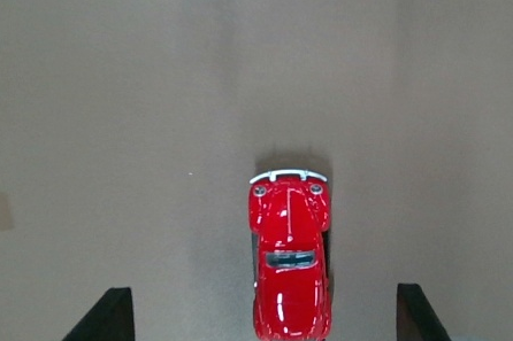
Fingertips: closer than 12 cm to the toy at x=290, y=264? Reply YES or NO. YES
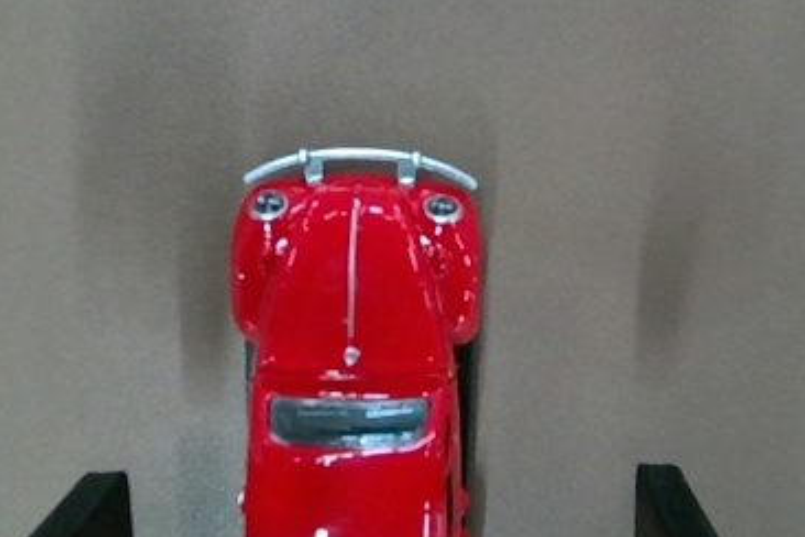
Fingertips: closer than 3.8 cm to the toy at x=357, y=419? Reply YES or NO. YES
